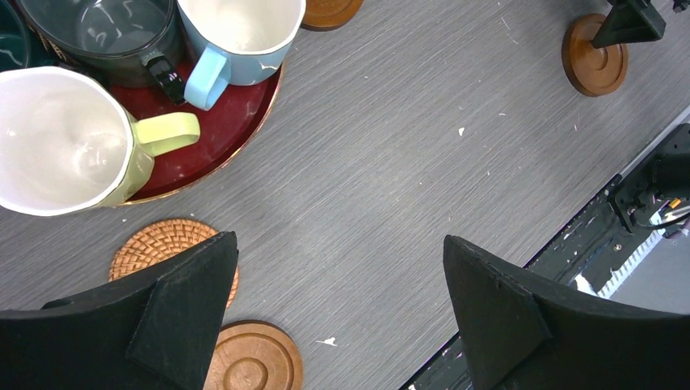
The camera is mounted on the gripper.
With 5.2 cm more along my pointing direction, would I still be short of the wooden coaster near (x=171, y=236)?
yes

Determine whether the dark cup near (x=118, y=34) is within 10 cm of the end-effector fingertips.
no

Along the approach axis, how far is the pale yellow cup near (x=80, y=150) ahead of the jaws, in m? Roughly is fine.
0.13 m

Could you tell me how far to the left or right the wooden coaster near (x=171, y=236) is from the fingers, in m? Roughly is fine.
0.15 m left

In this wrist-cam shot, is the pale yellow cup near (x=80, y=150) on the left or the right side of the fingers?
left

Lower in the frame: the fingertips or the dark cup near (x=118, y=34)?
the fingertips

